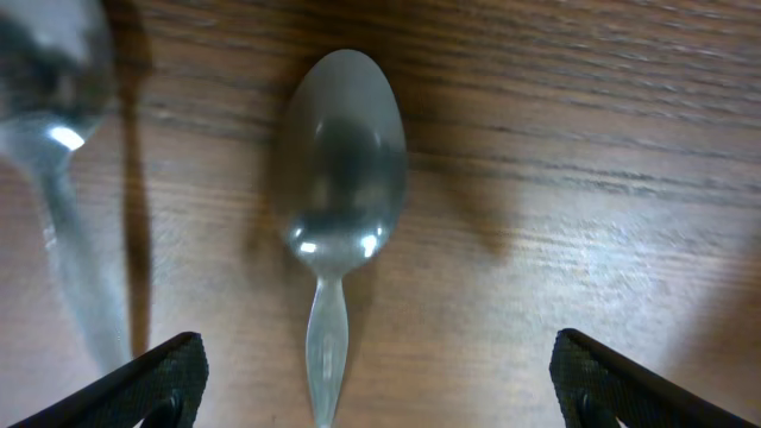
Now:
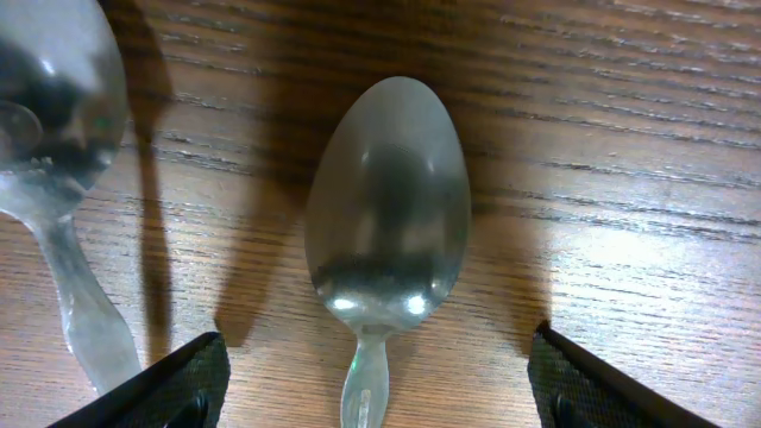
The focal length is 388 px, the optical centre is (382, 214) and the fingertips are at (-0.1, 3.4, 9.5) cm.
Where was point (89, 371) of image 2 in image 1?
[76, 318]
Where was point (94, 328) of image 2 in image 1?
[81, 277]
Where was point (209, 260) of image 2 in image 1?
[186, 217]
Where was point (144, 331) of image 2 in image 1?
[125, 286]
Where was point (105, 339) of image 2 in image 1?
[90, 289]
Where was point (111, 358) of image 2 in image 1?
[95, 307]
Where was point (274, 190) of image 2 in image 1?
[244, 150]
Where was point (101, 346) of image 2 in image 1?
[87, 294]
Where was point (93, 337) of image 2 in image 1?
[79, 284]
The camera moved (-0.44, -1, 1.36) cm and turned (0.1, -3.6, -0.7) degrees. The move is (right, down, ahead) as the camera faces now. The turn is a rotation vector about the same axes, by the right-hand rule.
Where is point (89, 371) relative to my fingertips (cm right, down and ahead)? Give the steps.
In image 1: (76, 318)
Lens distortion: small
Corrected for the turn = (76, 318) rotated by (-0.1, 3.6, 0.7) degrees = (112, 311)
Disparity in y = 311 - 371 = -60 px
Pixels from centre = 311 - 214 = 97 px
Depth = (focal length * move down - pixels from centre * move ahead) / disparity = (388 * (-1) - 97 * 1.36) / (-60) = (-388 - 131.92) / (-60) = -519.92 / (-60) = 8.7 cm
Right of the camera = (x - centre x) * depth / focal length = (89 - 382) * 8.7 / 388 = -6.6 cm
Down from the camera = (y - centre y) * depth / focal length = (371 - 214) * 8.7 / 388 = 3.5 cm
From the fingertips = (right, down, depth) - fingertips = (-6.6, 3.5, 8.7) - (-0.1, 3.4, 9.5) = (-6.5, 0.1, -0.8) cm
Would closing now pinch that exact spot? no
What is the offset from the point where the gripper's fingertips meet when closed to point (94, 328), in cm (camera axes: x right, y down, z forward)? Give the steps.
In image 1: (81, 277)
Lens distortion: small
Corrected for the turn = (81, 277) rotated by (-0.1, 3.6, 0.7) degrees = (118, 271)
Disparity in y = 271 - 328 = -57 px
Pixels from centre = 271 - 214 = 57 px
Depth = (focal length * move down - pixels from centre * move ahead) / disparity = (388 * (-1) - 57 * 1.36) / (-57) = (-388 - 77.52) / (-57) = -465.52 / (-57) = 8.2 cm
Right of the camera = (x - centre x) * depth / focal length = (94 - 382) * 8.2 / 388 = -6.1 cm
Down from the camera = (y - centre y) * depth / focal length = (328 - 214) * 8.2 / 388 = 2.4 cm
From the fingertips = (right, down, depth) - fingertips = (-6.1, 2.4, 8.2) - (-0.1, 3.4, 9.5) = (-6.0, -1.0, -1.3) cm
Would closing now pinch that exact spot? no
